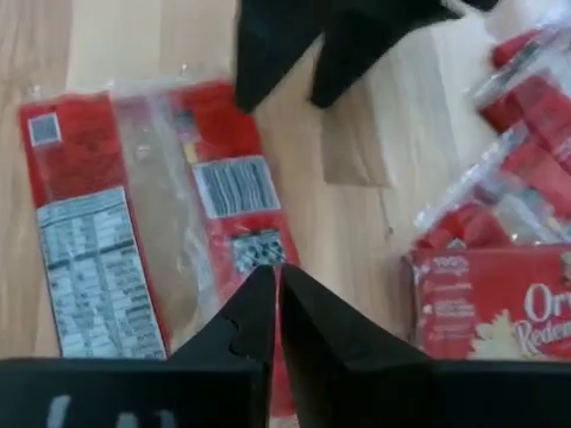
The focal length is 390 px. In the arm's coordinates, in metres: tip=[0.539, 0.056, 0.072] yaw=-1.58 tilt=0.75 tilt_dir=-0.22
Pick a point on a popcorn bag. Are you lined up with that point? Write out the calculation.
Popcorn bag: pixel (518, 302)
Going straight down, the gripper lands at: (234, 312)
Error right in the image ≈ 0.134 m
Error up in the image ≈ 0.005 m
Image right, in the arm's axes = (cos(yaw), sin(yaw)) = (cos(-1.58), sin(-1.58)) = (-0.009, -1.000)
Image up, in the arm's axes = (-sin(yaw), cos(yaw)) = (1.000, -0.009)
Move = error right * image right + error up * image up = 0.134 * (-0.009, -1.000) + 0.005 * (1.000, -0.009) = (0.004, -0.134) m
Target = tip + move = (0.539, 0.056) + (0.004, -0.134) = (0.543, -0.078) m
Length of the move = sqrt(0.004^2 + (-0.134)^2) = 0.134 m
Lined up (within 0.02 m)? 0.134 >= 0.02, so no
